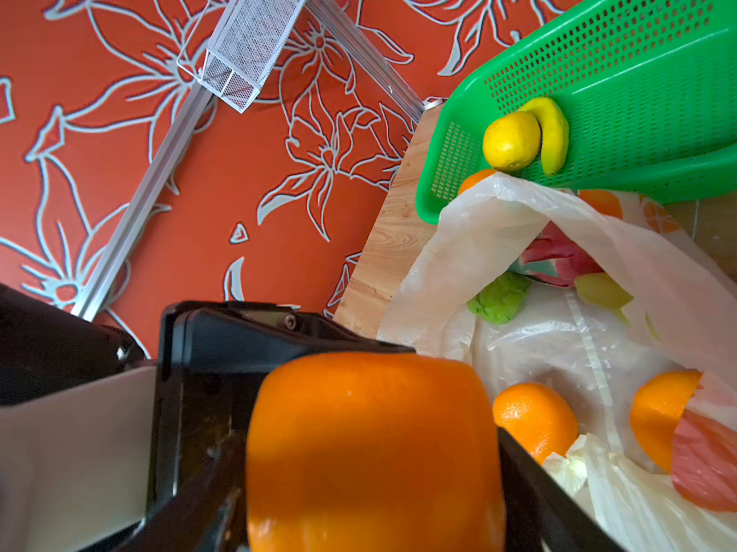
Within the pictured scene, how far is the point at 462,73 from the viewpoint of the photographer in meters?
0.660

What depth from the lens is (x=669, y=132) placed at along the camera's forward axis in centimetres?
32.9

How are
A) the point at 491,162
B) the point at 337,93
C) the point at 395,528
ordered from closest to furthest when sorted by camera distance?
the point at 395,528 < the point at 491,162 < the point at 337,93

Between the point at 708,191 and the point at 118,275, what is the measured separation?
790 millimetres

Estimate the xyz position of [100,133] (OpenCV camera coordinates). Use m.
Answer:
(-0.439, -0.220, 0.502)

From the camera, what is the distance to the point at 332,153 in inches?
28.37

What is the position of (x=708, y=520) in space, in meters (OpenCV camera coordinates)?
(0.158, 0.106, 0.147)

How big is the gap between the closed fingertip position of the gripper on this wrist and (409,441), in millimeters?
28

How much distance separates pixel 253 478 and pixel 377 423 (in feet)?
0.110

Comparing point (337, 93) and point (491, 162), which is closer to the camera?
point (491, 162)

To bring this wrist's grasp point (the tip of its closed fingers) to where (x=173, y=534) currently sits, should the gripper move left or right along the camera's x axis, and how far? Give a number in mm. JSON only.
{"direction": "left", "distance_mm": 37}

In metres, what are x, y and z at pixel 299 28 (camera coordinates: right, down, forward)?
(-0.146, -0.493, 0.642)

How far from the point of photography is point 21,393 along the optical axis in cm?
13.7

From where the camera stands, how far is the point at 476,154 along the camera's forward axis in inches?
21.12

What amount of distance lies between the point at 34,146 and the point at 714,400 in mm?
809

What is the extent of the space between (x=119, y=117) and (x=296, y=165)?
308 mm

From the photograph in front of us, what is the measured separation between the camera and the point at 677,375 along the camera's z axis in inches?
8.98

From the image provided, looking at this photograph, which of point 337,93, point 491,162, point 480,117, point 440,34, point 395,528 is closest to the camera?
point 395,528

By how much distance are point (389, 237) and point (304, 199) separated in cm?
21.1

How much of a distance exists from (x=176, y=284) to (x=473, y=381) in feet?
2.112

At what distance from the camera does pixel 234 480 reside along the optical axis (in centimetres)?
8.3

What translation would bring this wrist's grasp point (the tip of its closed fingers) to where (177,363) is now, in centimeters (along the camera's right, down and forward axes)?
(-7.6, -1.5, 3.0)

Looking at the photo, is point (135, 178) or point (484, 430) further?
point (135, 178)

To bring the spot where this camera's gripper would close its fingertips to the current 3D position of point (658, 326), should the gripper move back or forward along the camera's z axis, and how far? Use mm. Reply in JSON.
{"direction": "forward", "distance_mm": 59}

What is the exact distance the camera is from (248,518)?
0.253 ft

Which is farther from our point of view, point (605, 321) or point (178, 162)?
point (178, 162)

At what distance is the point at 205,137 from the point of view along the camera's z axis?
0.582 metres
